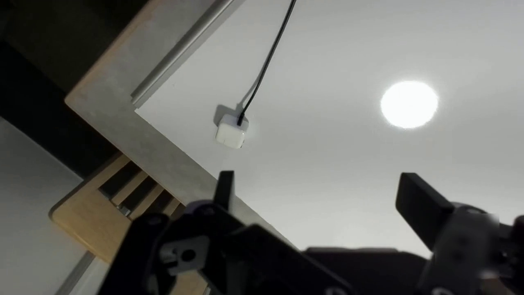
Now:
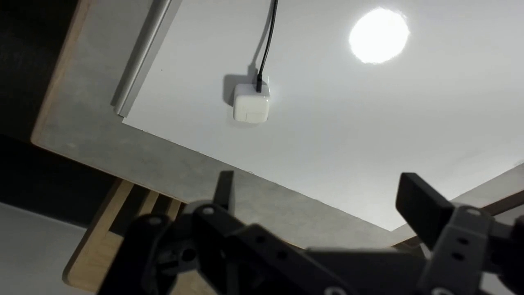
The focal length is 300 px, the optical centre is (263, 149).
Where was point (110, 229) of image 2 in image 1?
[99, 188]
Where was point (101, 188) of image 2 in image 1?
[111, 151]
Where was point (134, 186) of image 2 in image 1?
[130, 162]
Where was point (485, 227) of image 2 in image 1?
on the gripper
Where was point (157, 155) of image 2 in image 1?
[153, 144]
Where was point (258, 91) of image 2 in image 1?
[239, 124]
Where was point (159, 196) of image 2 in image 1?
[148, 177]
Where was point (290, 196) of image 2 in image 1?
[251, 215]
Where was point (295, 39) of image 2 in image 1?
[276, 97]
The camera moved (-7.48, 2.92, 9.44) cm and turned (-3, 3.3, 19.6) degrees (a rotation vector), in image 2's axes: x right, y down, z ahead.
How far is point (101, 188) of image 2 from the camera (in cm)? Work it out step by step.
Same point in image 1: (111, 151)
Lens distortion: small
Corrected for the turn = (111, 151) rotated by (3, -3.3, -19.6) degrees = (97, 191)
Disparity in x = 97 - 101 = -4 px, too small to triangulate
Depth ~ 160.1 cm
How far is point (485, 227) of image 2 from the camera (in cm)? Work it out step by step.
Same point in image 1: it moves with the camera, so can't triangulate
Depth ~ 10.6 cm
